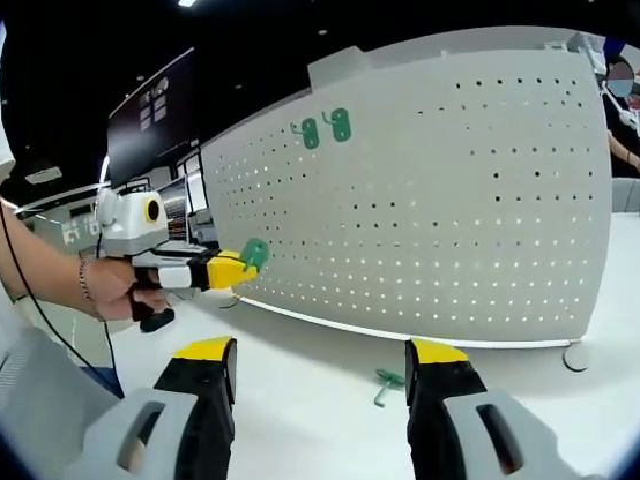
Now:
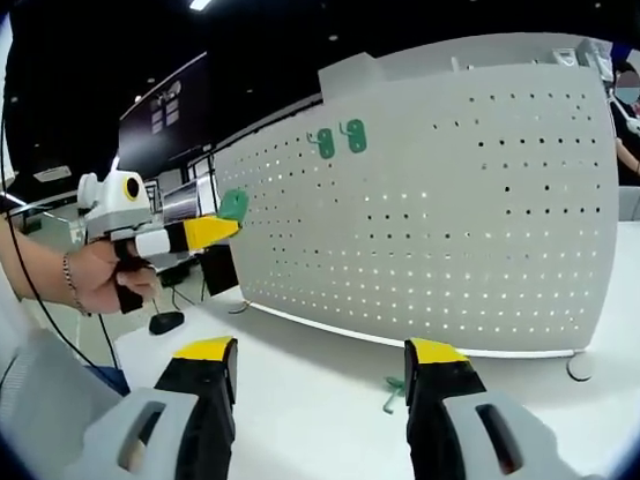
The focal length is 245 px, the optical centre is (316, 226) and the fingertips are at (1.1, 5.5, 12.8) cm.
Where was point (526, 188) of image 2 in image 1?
[515, 174]
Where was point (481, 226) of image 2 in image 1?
[470, 214]
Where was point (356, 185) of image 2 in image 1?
[342, 174]
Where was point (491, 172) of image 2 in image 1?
[479, 158]
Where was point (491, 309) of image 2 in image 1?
[482, 299]
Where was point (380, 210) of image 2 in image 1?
[366, 199]
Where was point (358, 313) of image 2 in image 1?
[347, 304]
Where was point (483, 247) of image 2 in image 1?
[473, 235]
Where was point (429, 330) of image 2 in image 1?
[419, 321]
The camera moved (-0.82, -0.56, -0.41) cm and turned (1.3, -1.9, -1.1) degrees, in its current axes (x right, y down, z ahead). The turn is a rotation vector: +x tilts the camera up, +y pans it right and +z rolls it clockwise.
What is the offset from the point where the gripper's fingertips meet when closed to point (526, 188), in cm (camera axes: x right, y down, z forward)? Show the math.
In image 1: (515, 174)
Lens distortion: too large to triangulate
Depth by eye ≈ 19.3 cm
Right of the camera ≈ 23.0 cm
Down from the camera ≈ -4.2 cm
From the fingertips = (right, down, depth) - fingertips = (23.0, -4.2, 19.3) - (1.1, 5.5, 12.8) = (21.9, -9.7, 6.5) cm
Between the fingers? no
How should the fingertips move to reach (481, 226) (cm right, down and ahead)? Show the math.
In image 1: (470, 214)
Lens distortion: too large to triangulate
Depth by eye ≈ 23.6 cm
Right of the camera ≈ 18.9 cm
Down from the camera ≈ 0.0 cm
From the fingertips = (right, down, depth) - fingertips = (18.9, 0.0, 23.6) - (1.1, 5.5, 12.8) = (17.8, -5.5, 10.8) cm
Between the fingers? no
